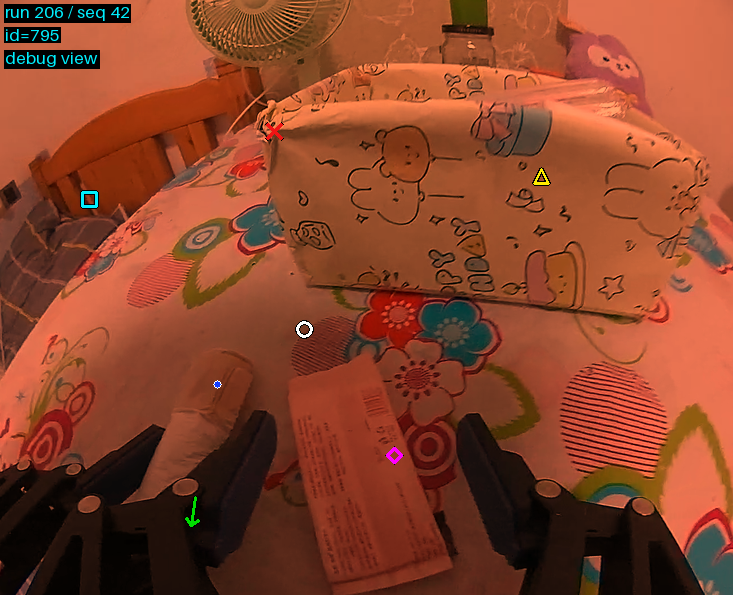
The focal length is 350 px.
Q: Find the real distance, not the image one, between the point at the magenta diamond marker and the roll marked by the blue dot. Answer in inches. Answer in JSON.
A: {"value_in": 3}
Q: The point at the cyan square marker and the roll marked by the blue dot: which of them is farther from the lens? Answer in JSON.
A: {"value": "point at the cyan square marker"}
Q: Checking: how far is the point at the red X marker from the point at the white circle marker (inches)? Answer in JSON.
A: {"value_in": 4}
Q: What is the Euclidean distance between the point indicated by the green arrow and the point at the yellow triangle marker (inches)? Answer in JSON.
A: {"value_in": 6}
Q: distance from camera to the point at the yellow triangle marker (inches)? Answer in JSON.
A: {"value_in": 4}
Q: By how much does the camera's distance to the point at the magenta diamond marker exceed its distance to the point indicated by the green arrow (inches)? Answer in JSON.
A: {"value_in": 2}
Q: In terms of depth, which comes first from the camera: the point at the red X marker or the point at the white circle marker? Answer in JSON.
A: {"value": "point at the red X marker"}
